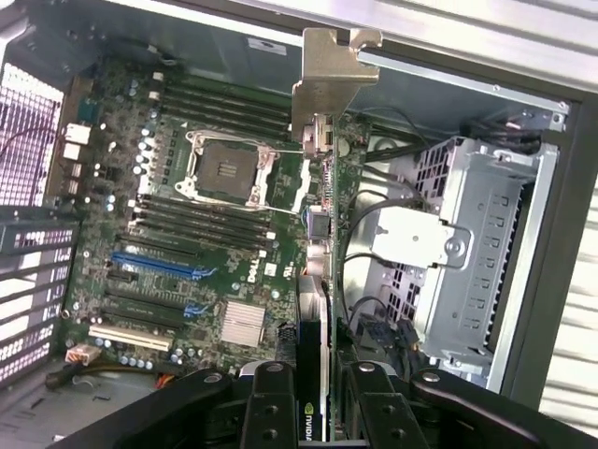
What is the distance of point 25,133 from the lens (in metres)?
0.313

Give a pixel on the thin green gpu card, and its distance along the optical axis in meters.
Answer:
(317, 282), 0.154 meters

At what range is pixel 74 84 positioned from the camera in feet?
1.184

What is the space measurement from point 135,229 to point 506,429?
0.387 m

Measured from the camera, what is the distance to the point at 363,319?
35.4 centimetres

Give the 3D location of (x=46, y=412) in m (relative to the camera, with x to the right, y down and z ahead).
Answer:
(-0.213, 0.156, 0.308)

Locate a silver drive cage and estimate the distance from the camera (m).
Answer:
[476,253], 0.328 m

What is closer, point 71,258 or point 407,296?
point 407,296

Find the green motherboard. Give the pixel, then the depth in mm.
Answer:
(216,235), 398 mm

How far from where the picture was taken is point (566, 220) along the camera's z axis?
26.1 cm

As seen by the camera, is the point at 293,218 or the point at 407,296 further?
the point at 293,218

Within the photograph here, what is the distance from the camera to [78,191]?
384 mm

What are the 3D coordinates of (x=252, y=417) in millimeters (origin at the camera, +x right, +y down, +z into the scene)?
(-10, 41, 79)

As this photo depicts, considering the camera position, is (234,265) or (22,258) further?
(234,265)

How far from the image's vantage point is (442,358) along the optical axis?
29.1cm

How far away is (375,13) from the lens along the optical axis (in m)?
0.420

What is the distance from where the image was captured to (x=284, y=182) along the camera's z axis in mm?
399

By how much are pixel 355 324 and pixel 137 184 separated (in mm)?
280

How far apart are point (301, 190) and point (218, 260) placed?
0.404ft

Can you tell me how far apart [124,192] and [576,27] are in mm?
548
